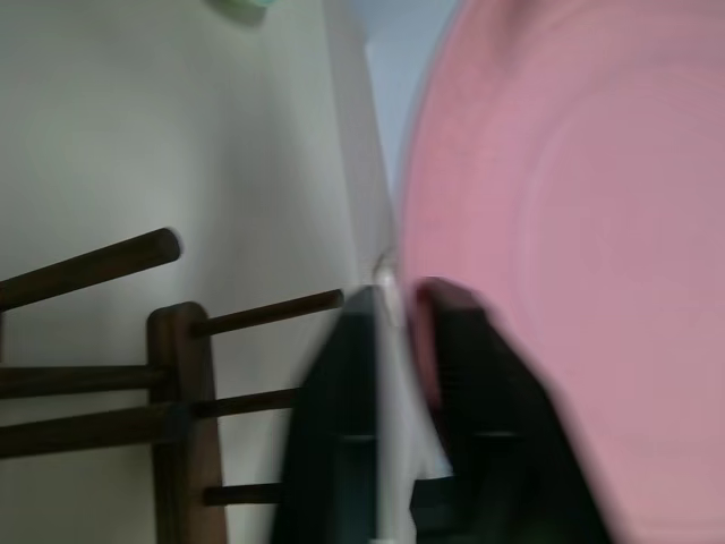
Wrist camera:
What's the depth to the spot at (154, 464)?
~195 mm

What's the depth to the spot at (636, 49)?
~138 mm

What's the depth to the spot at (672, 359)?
~140 mm

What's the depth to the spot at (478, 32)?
~111 mm

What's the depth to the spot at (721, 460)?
~138 mm

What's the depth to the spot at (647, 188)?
~141 mm

